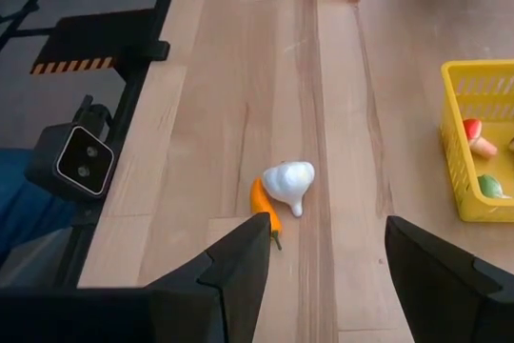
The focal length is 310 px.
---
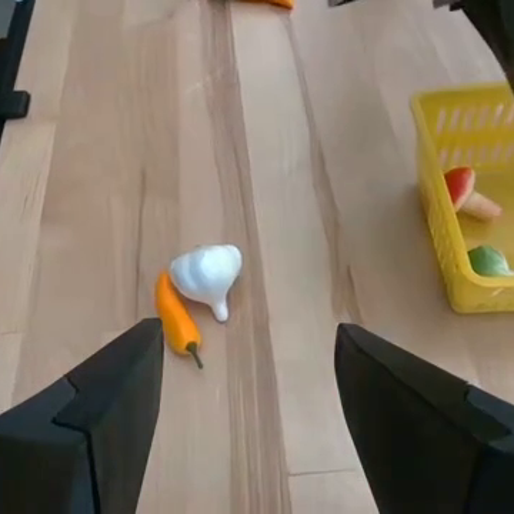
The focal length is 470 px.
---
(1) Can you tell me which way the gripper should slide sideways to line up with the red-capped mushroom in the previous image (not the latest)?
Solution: Right.
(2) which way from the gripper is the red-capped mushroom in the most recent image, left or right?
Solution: Right.
